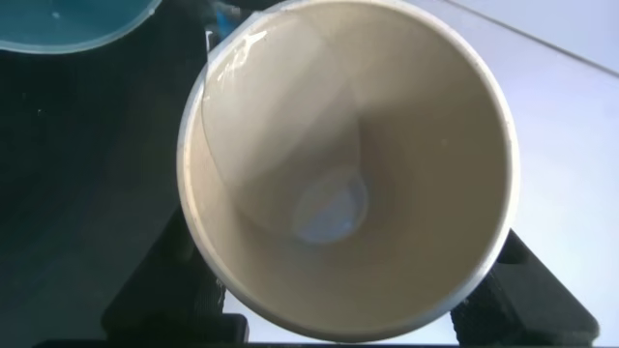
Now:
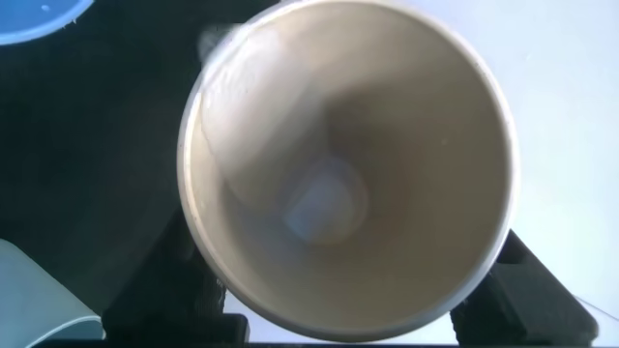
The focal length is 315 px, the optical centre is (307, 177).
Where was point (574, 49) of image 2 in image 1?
out of view
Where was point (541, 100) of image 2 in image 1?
out of view
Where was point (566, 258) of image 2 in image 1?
out of view
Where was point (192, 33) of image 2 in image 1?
out of view
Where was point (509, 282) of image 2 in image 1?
on the gripper
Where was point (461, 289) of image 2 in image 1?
on the gripper
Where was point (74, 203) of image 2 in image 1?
out of view
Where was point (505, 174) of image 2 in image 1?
on the gripper
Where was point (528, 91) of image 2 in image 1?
out of view
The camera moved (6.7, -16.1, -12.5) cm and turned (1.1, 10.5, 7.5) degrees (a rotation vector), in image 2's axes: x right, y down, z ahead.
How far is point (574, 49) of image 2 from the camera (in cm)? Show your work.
Match in image 1: out of view, so can't triangulate
Estimated depth ≈ 32.0 cm
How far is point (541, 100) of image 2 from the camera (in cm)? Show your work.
Match in image 1: out of view, so can't triangulate
Estimated depth ≈ 32.4 cm
